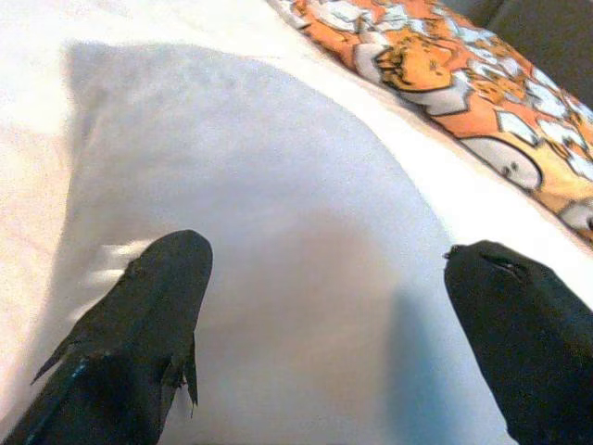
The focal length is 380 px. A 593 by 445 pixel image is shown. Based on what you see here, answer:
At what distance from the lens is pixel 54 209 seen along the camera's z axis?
0.30m

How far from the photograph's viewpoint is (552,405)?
2.57 inches

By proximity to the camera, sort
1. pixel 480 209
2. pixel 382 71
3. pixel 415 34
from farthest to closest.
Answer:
1. pixel 415 34
2. pixel 382 71
3. pixel 480 209

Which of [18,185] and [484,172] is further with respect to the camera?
[484,172]

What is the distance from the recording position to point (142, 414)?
6.6 cm

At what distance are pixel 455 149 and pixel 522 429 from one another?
0.59 meters

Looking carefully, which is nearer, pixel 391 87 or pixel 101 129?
pixel 101 129

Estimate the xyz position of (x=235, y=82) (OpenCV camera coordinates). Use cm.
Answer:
(-3.3, -7.8, 20.6)

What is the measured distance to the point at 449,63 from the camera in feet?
2.60

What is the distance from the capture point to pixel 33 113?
0.35 meters

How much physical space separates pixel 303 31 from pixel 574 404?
2.386 feet

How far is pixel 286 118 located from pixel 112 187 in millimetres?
89

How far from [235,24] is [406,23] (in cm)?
46.5

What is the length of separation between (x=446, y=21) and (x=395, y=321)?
112.5 cm

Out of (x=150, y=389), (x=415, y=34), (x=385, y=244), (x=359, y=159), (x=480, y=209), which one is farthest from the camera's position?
(x=415, y=34)

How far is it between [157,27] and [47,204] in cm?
34.5

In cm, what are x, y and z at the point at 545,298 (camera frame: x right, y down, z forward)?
(4.6, 1.3, 7.0)

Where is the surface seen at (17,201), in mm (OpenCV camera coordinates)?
(-214, -19, 290)

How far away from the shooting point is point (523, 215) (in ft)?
1.83

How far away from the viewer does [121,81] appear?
21.5cm

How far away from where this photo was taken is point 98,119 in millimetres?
203

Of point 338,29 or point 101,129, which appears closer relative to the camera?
point 101,129

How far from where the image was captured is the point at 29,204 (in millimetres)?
292
